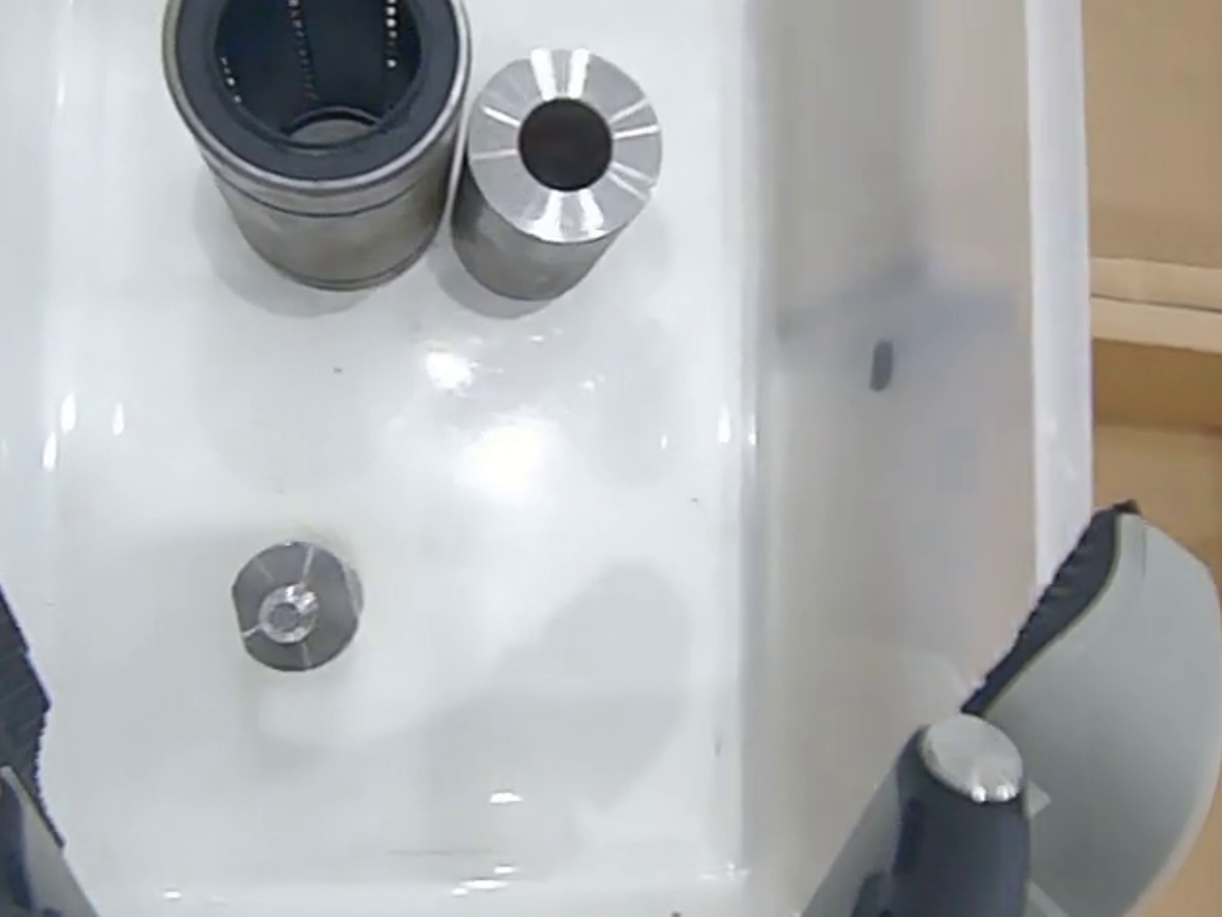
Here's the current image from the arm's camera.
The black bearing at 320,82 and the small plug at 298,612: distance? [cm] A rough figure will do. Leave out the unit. 11
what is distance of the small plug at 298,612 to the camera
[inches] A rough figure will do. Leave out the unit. 7
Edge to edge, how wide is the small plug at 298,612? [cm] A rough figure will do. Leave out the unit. 2
